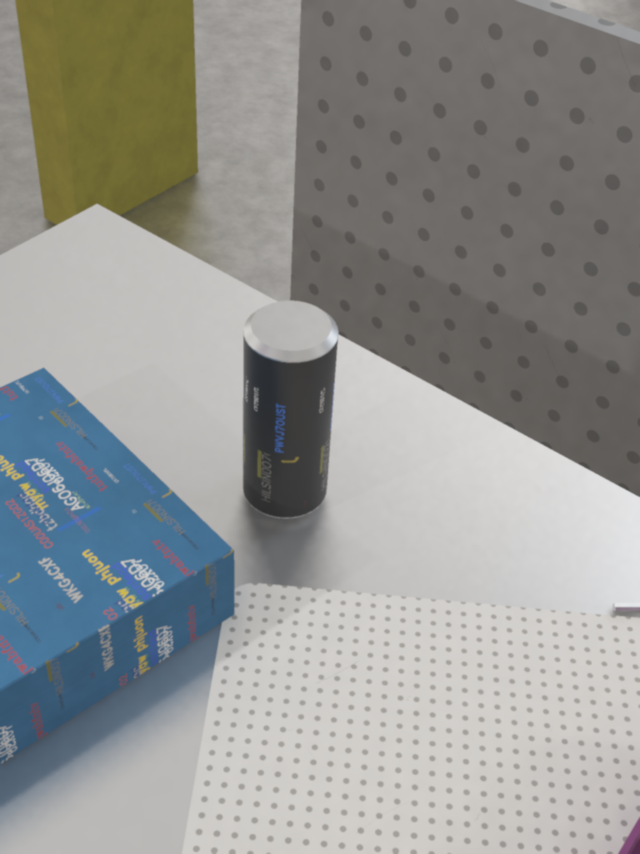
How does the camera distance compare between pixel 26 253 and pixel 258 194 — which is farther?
pixel 258 194

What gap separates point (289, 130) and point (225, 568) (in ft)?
8.065

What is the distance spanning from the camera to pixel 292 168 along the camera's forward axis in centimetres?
280.5

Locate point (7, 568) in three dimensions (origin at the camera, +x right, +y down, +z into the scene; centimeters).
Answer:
(-16.3, 7.4, 60.6)

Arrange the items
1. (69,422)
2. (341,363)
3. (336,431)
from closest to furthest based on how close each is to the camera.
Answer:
(69,422) < (336,431) < (341,363)

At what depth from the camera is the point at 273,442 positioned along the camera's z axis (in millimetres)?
670

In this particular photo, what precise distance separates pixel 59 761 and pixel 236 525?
18.3cm

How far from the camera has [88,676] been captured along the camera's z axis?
0.596 meters

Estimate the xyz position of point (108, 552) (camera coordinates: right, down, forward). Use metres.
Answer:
(-0.113, 0.067, 0.617)

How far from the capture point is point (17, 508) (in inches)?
25.07

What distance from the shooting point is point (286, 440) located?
667mm

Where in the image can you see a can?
[287,407]

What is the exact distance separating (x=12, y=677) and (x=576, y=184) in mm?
651

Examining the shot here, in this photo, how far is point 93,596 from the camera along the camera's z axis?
0.595 metres

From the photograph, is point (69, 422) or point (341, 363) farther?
point (341, 363)

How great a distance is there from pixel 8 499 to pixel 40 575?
0.059m

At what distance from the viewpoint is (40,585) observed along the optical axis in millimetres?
599

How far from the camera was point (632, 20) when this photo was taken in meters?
3.536
